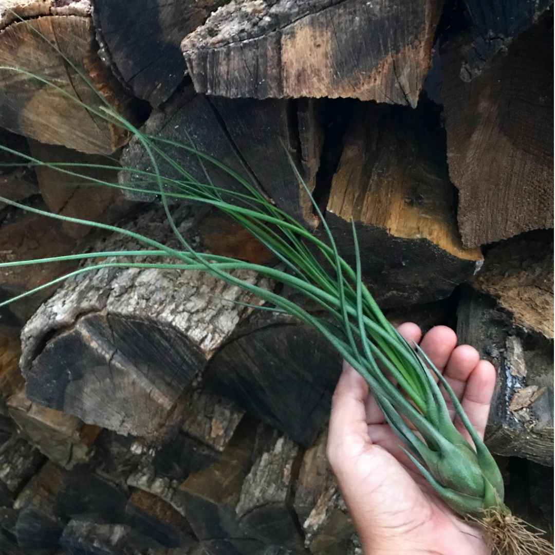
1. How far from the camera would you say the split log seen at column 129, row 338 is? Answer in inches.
Approx. 19.2 inches.
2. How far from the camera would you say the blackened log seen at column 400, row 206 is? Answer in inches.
Approx. 17.8 inches.
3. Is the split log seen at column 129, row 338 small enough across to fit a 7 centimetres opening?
No.
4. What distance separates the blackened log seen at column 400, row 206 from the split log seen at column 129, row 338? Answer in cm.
Approx. 23.5 centimetres.
